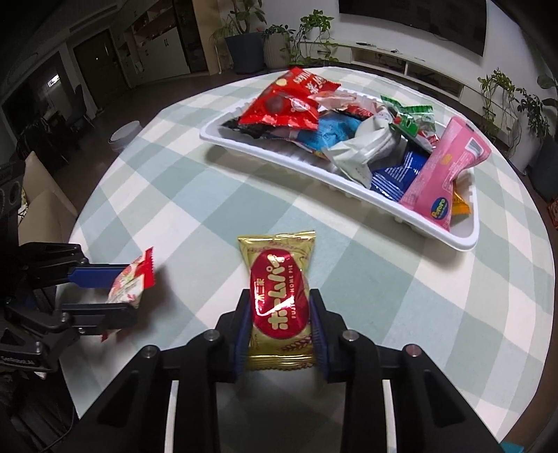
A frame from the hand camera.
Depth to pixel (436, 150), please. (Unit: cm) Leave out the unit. 12.1
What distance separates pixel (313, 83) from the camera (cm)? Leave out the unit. 18.0
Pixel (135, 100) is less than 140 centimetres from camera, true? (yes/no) no
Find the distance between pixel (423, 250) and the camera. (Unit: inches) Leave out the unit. 5.3
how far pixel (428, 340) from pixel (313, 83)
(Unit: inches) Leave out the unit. 9.9
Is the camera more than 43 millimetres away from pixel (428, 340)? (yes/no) yes
